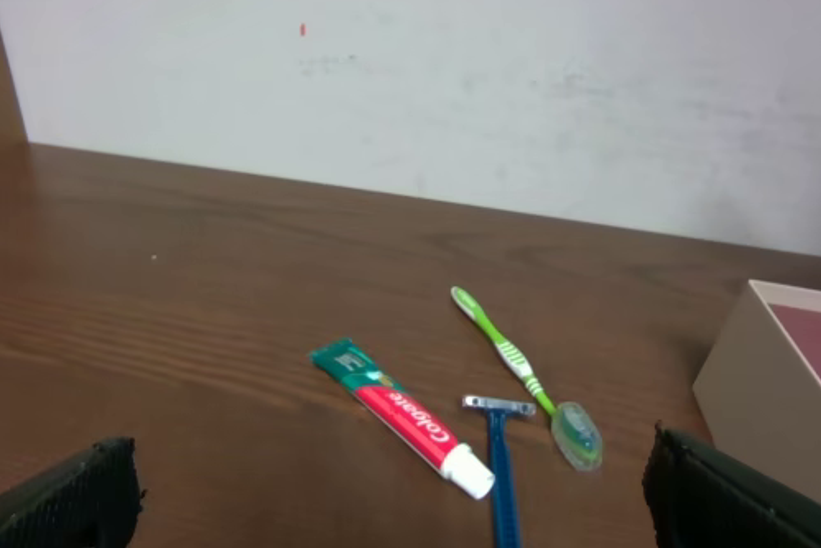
To group a napkin with the green toothbrush at pixel column 578, row 436, which side of the photo, right or left, should it be placed on? -> right
If the box drawn around the green toothbrush at pixel column 578, row 436 is expanded until it covers the toothpaste tube at pixel column 339, row 359 too, which vertical edge of the box stays where it was, the right or left one? -> right
